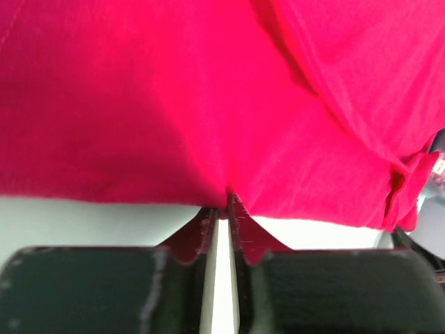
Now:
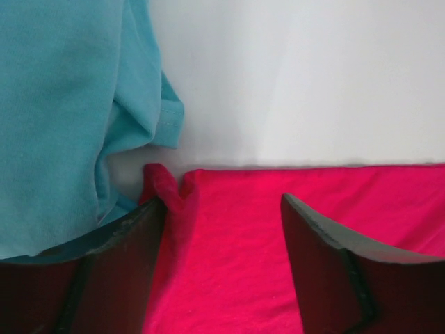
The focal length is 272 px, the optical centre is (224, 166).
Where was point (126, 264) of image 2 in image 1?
on the gripper
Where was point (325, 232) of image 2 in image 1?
on the gripper
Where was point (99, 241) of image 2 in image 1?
on the gripper
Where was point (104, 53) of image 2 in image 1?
out of view
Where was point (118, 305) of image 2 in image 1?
on the gripper
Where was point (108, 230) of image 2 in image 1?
on the gripper
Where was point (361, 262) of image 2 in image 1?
on the gripper
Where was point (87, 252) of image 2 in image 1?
on the gripper
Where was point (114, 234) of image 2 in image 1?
on the gripper
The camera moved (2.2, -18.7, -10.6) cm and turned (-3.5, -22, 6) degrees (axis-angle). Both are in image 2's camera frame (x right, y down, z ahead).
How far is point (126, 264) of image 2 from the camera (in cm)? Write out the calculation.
In image 1: it moves with the camera, so can't triangulate
Depth ~ 8.9 cm
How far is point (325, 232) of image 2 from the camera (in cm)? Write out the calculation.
In image 1: it moves with the camera, so can't triangulate
Depth ~ 8.9 cm
